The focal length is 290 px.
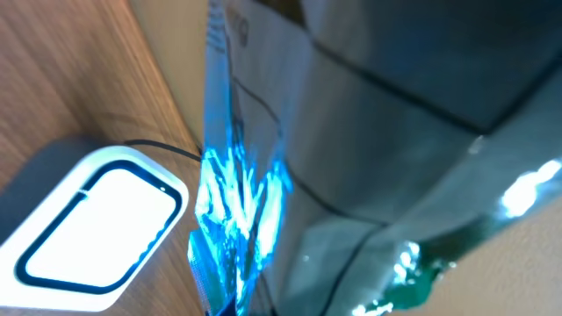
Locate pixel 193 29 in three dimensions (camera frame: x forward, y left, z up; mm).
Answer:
(246, 73, 111)

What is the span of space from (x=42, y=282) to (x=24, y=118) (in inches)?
4.51

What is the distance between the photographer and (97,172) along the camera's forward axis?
16.3cm

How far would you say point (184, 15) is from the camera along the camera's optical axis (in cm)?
24.1

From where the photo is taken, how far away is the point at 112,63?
25.1 centimetres

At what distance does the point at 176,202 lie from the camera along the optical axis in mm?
220

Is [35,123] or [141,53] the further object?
[141,53]

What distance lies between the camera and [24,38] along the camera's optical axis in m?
0.195

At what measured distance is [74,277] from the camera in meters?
0.177

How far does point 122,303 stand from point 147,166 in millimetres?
184

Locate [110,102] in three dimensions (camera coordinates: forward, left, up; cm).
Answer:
(25.3, 15.0, 4.9)

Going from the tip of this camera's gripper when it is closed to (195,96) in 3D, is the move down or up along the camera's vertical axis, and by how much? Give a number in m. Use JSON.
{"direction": "up", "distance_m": 0.099}

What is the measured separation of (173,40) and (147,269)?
23.9cm

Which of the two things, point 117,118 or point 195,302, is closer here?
point 117,118

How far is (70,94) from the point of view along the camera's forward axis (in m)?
0.224

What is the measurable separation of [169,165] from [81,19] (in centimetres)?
15.7

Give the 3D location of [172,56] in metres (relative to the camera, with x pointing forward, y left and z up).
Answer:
(0.276, 0.103, 0.098)

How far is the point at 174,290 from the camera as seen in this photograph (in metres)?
0.348

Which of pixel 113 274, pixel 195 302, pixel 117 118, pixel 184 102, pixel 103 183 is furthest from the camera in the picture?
pixel 195 302

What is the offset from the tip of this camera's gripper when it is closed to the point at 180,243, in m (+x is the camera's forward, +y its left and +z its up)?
(0.254, 0.120, -0.072)

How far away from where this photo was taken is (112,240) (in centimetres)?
18.8

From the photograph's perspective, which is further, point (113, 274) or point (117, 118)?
point (117, 118)

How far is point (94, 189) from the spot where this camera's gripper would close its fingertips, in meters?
0.130

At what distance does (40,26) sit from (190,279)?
311 mm

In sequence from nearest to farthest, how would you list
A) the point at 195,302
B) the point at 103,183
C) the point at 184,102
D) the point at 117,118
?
the point at 103,183, the point at 117,118, the point at 184,102, the point at 195,302

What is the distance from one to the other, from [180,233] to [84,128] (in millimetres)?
167
